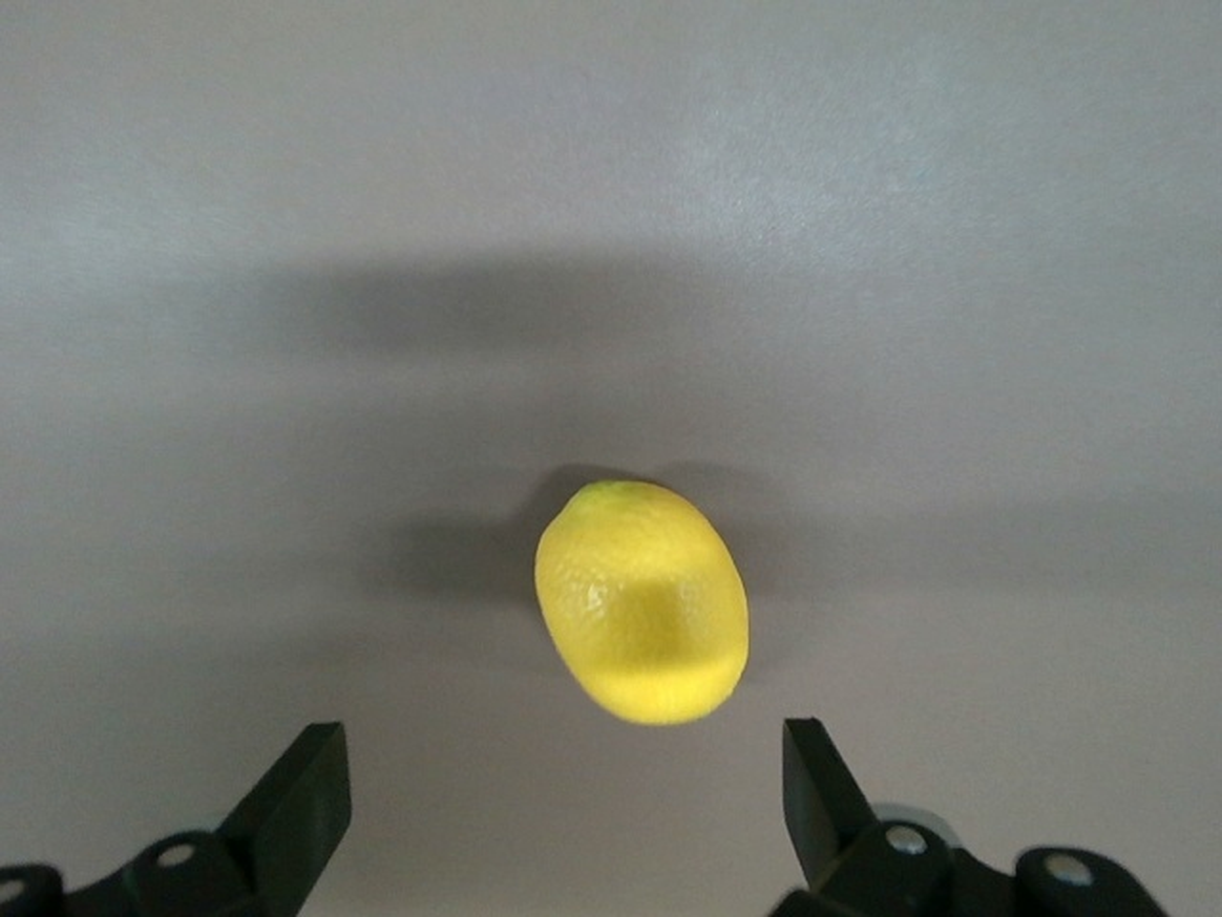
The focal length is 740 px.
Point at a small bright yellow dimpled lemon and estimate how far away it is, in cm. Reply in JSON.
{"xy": [638, 583], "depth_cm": 22.2}
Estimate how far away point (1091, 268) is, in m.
0.24
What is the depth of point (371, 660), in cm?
29.7
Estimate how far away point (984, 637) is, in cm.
27.4
